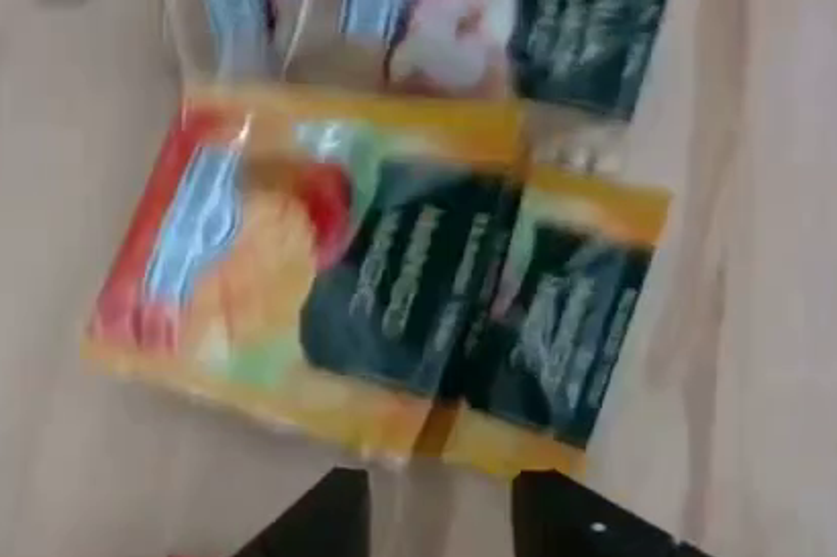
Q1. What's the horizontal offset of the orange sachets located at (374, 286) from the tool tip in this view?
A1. left: 1.1 cm

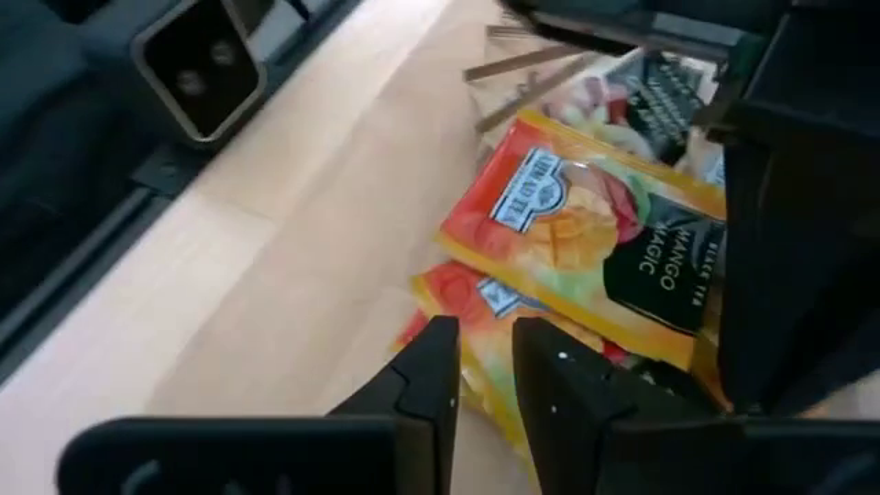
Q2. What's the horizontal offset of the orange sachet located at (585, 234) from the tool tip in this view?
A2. right: 3.1 cm

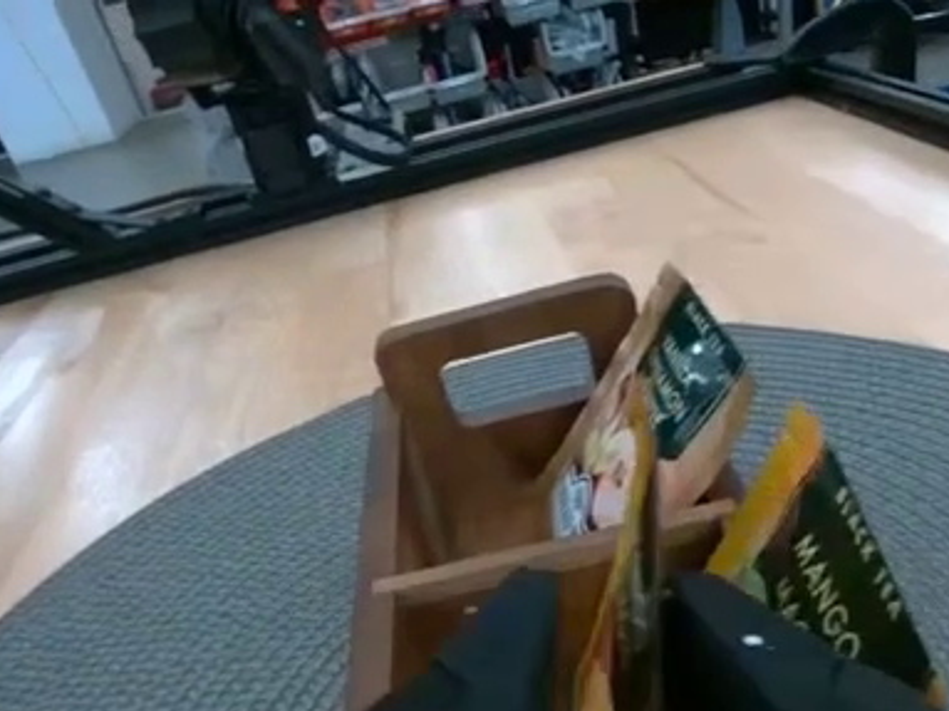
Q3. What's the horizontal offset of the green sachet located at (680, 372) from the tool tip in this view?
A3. right: 2.0 cm

